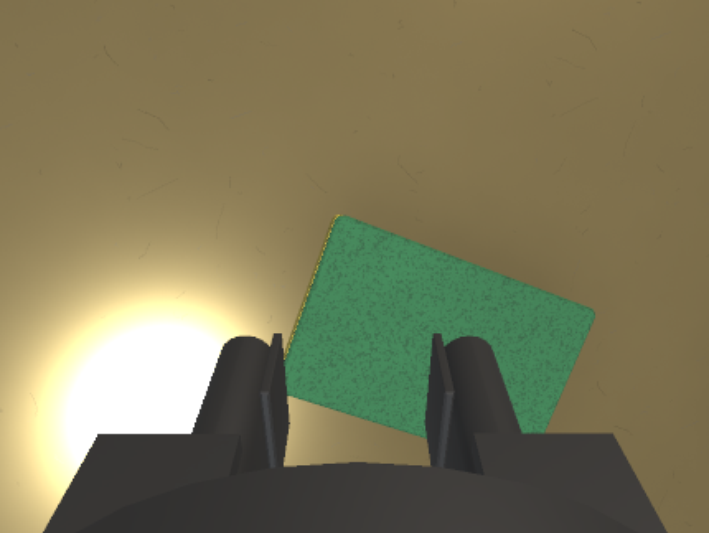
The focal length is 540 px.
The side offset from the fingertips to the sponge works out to 1.5cm to the right.
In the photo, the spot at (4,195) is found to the left of the gripper.
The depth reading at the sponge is 21.3cm.
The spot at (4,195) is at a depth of 21.6cm.
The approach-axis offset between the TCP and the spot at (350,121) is 14.7cm.
